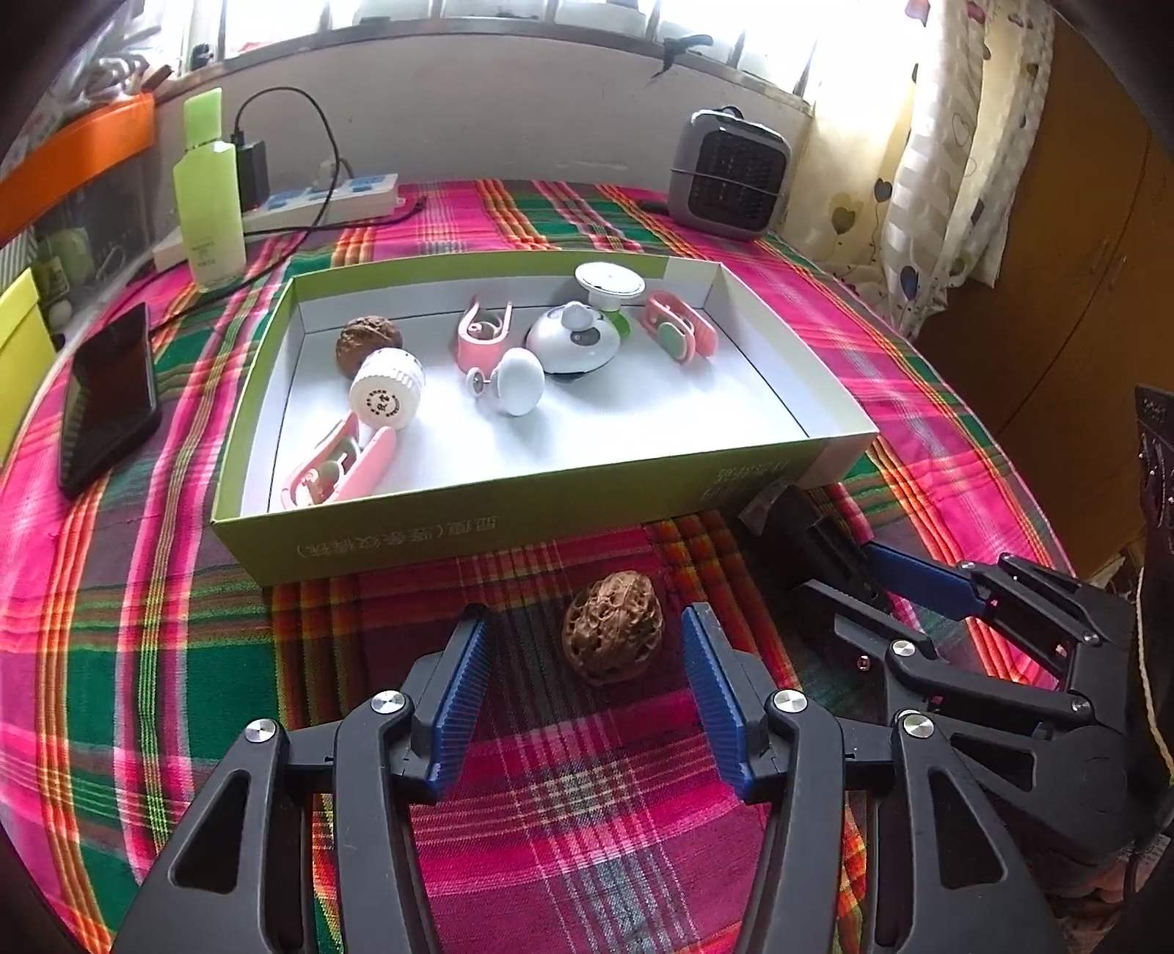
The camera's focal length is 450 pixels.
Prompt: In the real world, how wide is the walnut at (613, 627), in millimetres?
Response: ~27 mm

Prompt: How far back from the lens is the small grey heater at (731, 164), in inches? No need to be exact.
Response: ~13 in

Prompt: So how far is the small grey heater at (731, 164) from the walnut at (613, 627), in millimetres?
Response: ~437 mm

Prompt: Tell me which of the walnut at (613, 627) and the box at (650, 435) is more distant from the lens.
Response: the box

